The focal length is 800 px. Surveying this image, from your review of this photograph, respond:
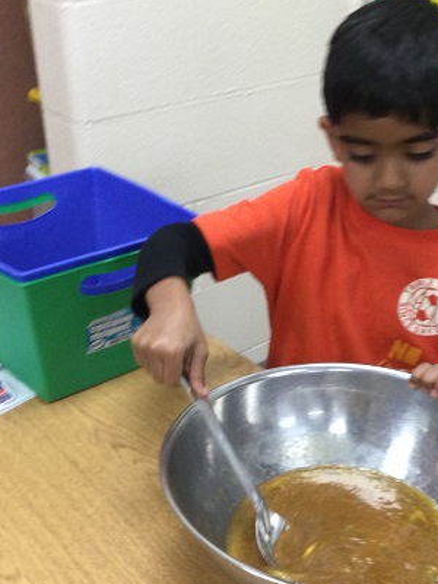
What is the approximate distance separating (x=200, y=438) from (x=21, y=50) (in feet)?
4.40

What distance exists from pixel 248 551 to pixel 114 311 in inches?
15.4

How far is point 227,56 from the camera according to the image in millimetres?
1490

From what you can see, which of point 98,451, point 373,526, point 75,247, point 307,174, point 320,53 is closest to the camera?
point 373,526

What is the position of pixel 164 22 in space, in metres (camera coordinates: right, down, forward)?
(-0.09, -0.45, 1.38)

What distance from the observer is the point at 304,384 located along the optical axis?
87 cm

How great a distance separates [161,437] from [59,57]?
684mm

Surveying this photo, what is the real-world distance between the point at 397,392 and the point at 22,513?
0.41 meters

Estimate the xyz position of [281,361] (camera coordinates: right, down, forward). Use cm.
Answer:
(9, 10, 111)

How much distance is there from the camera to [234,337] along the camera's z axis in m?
1.80

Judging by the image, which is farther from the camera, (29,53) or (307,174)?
(29,53)

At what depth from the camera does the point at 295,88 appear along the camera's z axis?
1626mm

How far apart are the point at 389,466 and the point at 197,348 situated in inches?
9.4

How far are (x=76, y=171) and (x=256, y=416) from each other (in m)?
0.54

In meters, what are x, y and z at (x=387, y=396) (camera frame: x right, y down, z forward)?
(0.18, 0.11, 0.85)

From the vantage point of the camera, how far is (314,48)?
1.63 m

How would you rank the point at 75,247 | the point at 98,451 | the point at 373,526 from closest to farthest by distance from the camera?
1. the point at 373,526
2. the point at 98,451
3. the point at 75,247

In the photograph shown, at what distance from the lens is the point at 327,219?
1.02m

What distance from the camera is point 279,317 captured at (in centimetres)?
109

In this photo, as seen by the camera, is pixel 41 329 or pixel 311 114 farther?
pixel 311 114

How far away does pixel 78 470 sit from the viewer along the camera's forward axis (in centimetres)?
85

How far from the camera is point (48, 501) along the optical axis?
807 mm

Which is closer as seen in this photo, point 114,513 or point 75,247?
point 114,513
